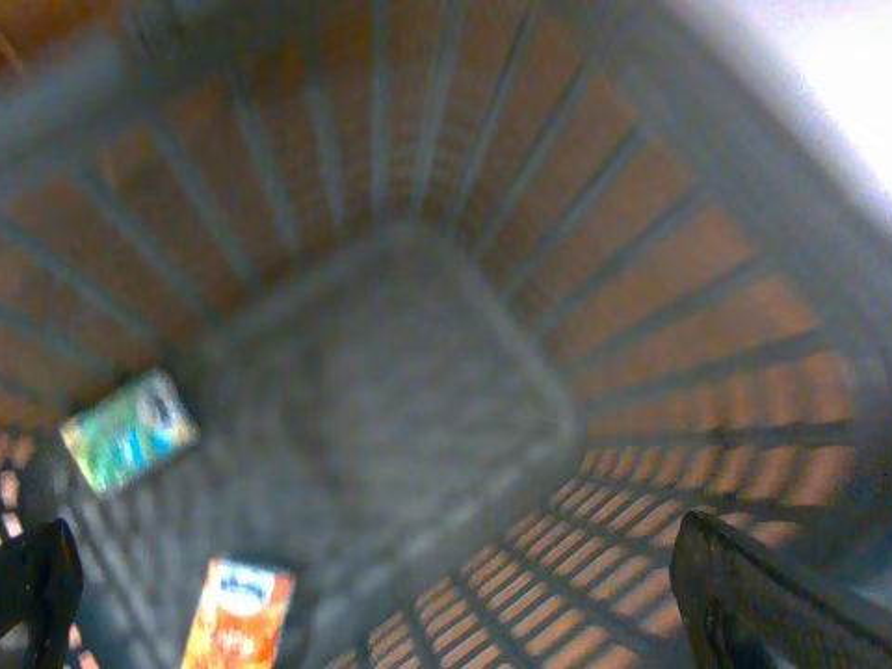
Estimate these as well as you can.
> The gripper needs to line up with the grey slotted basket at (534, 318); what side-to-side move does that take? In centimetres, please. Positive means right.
+10.3
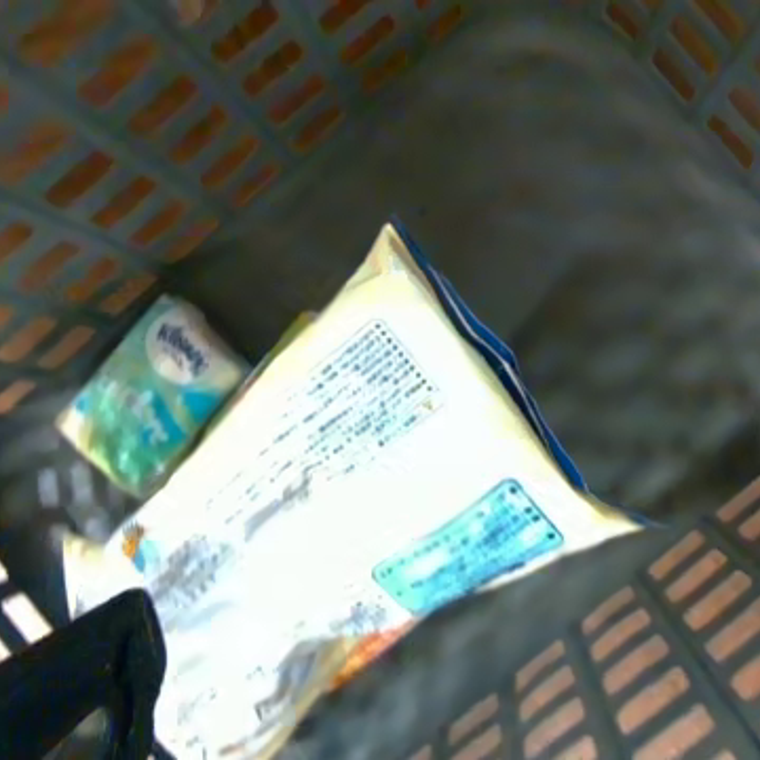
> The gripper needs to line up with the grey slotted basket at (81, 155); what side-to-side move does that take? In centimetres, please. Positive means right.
-12.7
